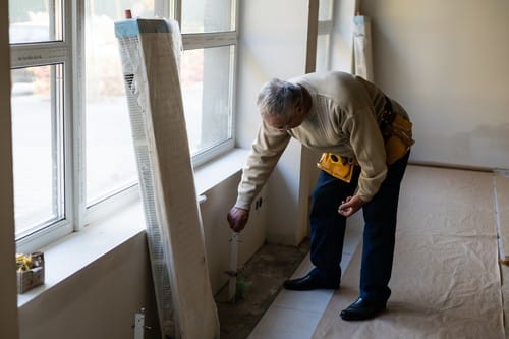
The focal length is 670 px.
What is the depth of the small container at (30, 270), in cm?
195.9
